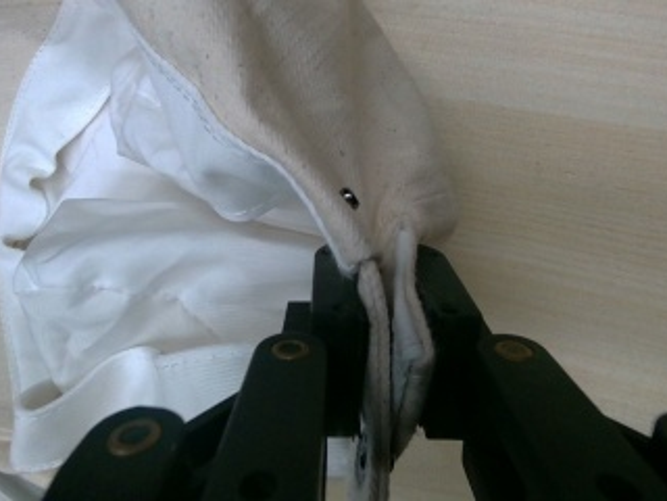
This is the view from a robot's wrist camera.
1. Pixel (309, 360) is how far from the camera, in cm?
I'd say 6.9 centimeters.
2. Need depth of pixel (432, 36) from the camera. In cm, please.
Somewhere near 16.0 centimeters.
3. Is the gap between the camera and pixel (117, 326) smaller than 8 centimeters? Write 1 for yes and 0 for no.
0
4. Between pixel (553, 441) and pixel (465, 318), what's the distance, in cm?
Just about 2.5 centimeters.
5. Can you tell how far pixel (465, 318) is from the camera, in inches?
The depth is 2.9 inches.
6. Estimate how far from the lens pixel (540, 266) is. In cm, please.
Roughly 15.5 centimeters.
